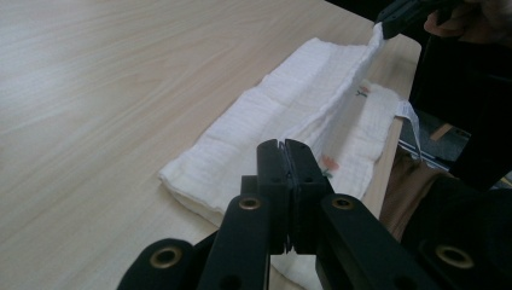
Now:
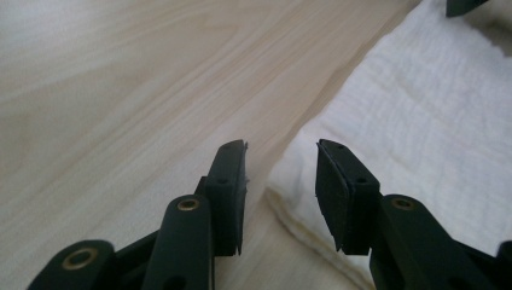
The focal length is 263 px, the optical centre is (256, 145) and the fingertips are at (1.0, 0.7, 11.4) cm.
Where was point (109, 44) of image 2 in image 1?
[64, 99]
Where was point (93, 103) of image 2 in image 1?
[48, 137]
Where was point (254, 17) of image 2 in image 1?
[174, 72]
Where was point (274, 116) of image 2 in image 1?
[182, 135]
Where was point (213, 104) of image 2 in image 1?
[136, 132]
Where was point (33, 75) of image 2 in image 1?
[6, 124]
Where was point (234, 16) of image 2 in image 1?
[159, 73]
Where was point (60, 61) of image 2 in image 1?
[27, 113]
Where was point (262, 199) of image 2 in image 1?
[160, 188]
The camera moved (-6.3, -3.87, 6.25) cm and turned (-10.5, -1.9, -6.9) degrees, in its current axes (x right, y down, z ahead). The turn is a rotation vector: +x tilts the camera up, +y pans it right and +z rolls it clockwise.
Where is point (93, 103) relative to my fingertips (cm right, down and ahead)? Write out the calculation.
Same point in image 1: (48, 137)
Lens distortion: small
With the camera's turn undone = (48, 137) rotated by (10.5, 1.9, 6.9) degrees = (61, 64)
Disparity in y = 64 − 103 = -39 px
Pixels from centre = 64 − 145 = -81 px
Depth = (focal length × move down − pixels from centre × move ahead) ÷ disparity = (263 × (-3.87) − (-81) × 6.25) ÷ (-39) = (-1017.81 − (-506.25)) ÷ (-39) = -511.56 ÷ (-39) = 13.1 cm
Right of the camera = (x − centre x) × depth ÷ focal length = (93 − 256) × 13.1 ÷ 263 = -8.1 cm
Down from the camera = (y − centre y) × depth ÷ focal length = (103 − 145) × 13.1 ÷ 263 = -2.1 cm
From the fingertips = (right, down, depth) − fingertips = (-8.1, -2.1, 13.1) − (1.0, 0.7, 11.4) = (-9.1, -2.8, 1.7) cm
Would the fingertips close on that exact spot? no
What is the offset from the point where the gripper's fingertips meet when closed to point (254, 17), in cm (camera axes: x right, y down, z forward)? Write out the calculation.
Same point in image 1: (174, 72)
Lens distortion: small
With the camera's turn undone = (174, 72) rotated by (10.5, 1.9, 6.9) degrees = (191, 8)
Disparity in x = 191 − 254 = -63 px
Pixels from centre = 191 − 256 = -65 px
Depth = (focal length × move right − pixels from centre × move ahead) ÷ disparity = (263 × (-6.3) − (-65) × 6.25) ÷ (-63) = (-1656.9 − (-406.25)) ÷ (-63) = -1250.65 ÷ (-63) = 19.9 cm
Right of the camera = (x − centre x) × depth ÷ focal length = (254 − 256) × 19.9 ÷ 263 = -0.2 cm
Down from the camera = (y − centre y) × depth ÷ focal length = (17 − 145) × 19.9 ÷ 263 = -9.7 cm
From the fingertips = (right, down, depth) − fingertips = (-0.2, -9.7, 19.9) − (1.0, 0.7, 11.4) = (-1.2, -10.4, 8.5) cm
Would the fingertips close on that exact spot? no
